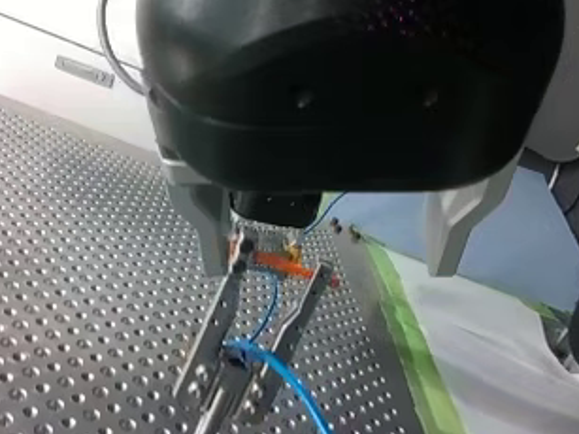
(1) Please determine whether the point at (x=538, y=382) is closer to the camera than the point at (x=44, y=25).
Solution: yes
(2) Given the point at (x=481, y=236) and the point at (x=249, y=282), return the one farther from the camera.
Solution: the point at (x=481, y=236)
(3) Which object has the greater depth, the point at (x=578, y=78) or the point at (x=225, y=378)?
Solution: the point at (x=578, y=78)
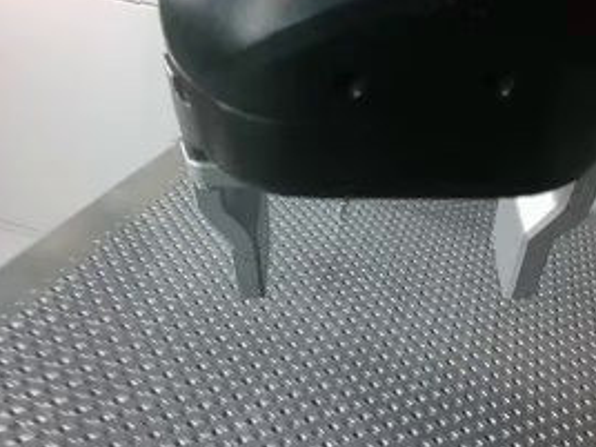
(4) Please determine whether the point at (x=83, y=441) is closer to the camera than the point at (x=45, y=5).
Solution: yes
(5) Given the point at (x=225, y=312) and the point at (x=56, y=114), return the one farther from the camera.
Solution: the point at (x=56, y=114)
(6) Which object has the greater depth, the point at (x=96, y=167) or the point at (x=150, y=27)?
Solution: the point at (x=96, y=167)
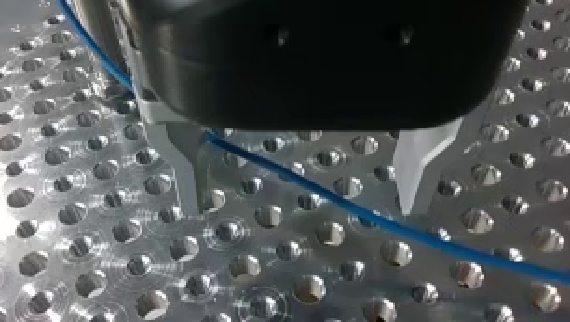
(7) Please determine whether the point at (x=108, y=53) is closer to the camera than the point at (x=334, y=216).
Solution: no
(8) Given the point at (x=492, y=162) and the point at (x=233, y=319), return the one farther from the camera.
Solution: the point at (x=492, y=162)
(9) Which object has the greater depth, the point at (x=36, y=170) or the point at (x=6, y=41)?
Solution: the point at (x=6, y=41)
